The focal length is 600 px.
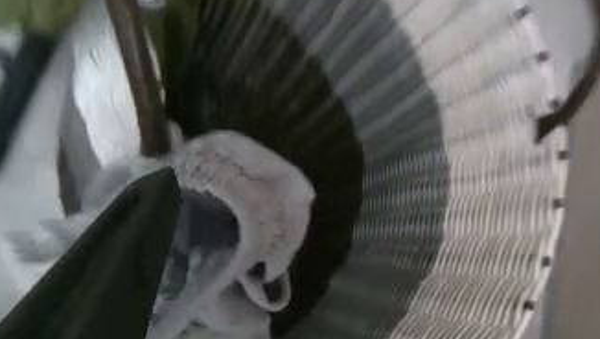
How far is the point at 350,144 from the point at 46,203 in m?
0.356

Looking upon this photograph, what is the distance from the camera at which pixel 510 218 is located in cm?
46.5

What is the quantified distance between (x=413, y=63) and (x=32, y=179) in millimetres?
450

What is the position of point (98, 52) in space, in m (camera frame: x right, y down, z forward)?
(-0.112, -0.065, 0.351)

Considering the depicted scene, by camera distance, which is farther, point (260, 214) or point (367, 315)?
point (367, 315)

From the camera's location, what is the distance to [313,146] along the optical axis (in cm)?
75.0

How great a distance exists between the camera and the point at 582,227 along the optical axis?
1019 mm

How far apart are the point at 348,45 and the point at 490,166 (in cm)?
23.2

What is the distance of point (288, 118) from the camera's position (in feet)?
2.538

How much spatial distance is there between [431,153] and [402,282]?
0.419ft

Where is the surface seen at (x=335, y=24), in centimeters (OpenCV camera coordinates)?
(4.0, -15.6, 65.8)

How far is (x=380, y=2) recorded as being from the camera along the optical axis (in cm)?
58.9

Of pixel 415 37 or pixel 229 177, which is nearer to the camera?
pixel 229 177

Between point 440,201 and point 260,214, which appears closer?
point 260,214

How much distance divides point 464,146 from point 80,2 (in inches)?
13.53

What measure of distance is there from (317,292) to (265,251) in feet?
1.395

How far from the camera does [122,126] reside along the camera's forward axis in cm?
35.3

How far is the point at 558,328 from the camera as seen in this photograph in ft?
3.223

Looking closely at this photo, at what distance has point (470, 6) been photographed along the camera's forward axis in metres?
0.494

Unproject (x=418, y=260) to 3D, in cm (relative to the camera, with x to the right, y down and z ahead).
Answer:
(11.2, 8.6, 55.4)

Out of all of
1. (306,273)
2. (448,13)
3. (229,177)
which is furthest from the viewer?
(306,273)

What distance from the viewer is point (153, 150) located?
30.6cm

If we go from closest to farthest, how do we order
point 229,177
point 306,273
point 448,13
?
1. point 229,177
2. point 448,13
3. point 306,273
